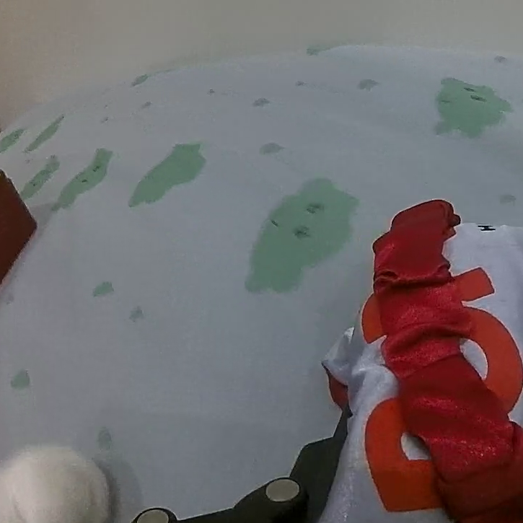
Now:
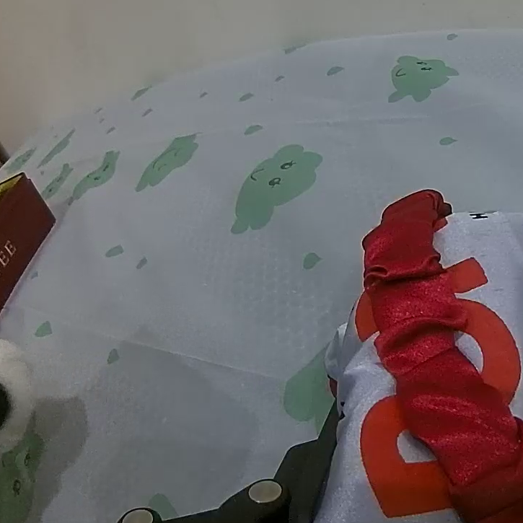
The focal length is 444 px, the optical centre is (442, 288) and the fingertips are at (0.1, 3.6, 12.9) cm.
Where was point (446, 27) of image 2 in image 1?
[494, 48]
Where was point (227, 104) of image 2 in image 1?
[239, 110]
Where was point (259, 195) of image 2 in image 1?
[281, 246]
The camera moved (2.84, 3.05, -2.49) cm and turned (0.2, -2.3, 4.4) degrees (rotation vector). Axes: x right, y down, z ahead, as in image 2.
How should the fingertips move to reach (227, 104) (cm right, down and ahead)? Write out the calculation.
Same point in image 1: (239, 110)
Lens distortion: too large to triangulate
Estimated depth ≈ 26.9 cm
Right of the camera ≈ -15.3 cm
Down from the camera ≈ -13.1 cm
From the fingertips = (right, down, depth) − fingertips = (-15.3, -13.1, 26.9) − (0.1, 3.6, 12.9) = (-15.4, -16.7, 14.0) cm
Would closing now pinch that exact spot? no
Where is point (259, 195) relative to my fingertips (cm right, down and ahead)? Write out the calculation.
Same point in image 1: (281, 246)
Lens distortion: too large to triangulate
Estimated depth ≈ 19.2 cm
Right of the camera ≈ -8.6 cm
Down from the camera ≈ -4.4 cm
From the fingertips = (right, down, depth) − fingertips = (-8.6, -4.4, 19.2) − (0.1, 3.6, 12.9) = (-8.7, -8.0, 6.3) cm
Would closing now pinch that exact spot? no
